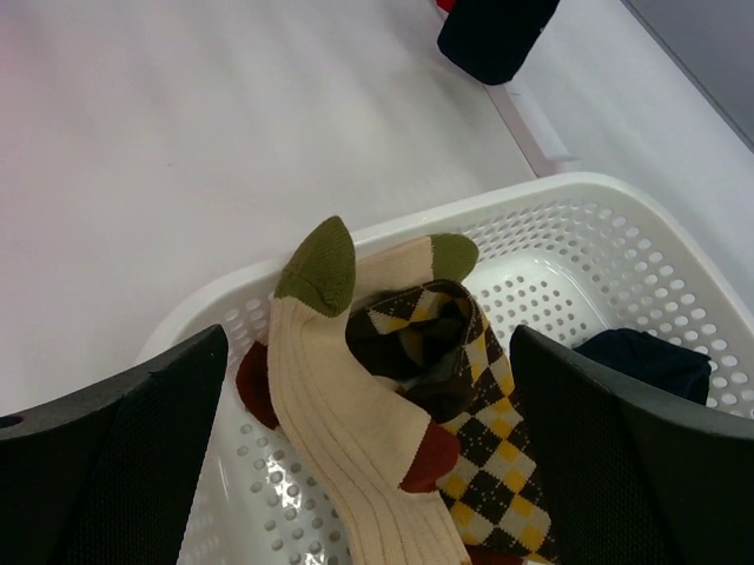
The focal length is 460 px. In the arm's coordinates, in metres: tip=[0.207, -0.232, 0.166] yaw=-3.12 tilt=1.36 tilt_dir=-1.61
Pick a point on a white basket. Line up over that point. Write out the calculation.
White basket: at (582, 258)
Where the gripper would land: (322, 405)
Offset right in the picture ≈ 0.201 m
Offset up in the picture ≈ 0.129 m
Picture right, in the arm's axes = (cos(yaw), sin(yaw)) = (cos(-3.12), sin(-3.12)) = (-1.000, -0.022)
Picture up, in the arm's axes = (-sin(yaw), cos(yaw)) = (0.022, -1.000)
Move = offset right * picture right + offset up * picture up = 0.201 * (-1.000, -0.022) + 0.129 * (0.022, -1.000) = (-0.198, -0.133) m
Goal = tip + move = (0.207, -0.232) + (-0.198, -0.133) = (0.009, -0.365) m
Distance to move = sqrt((-0.198)^2 + (-0.133)^2) = 0.239 m
Lined up to begin with (within 0.02 m)? 0.239 >= 0.02, so no
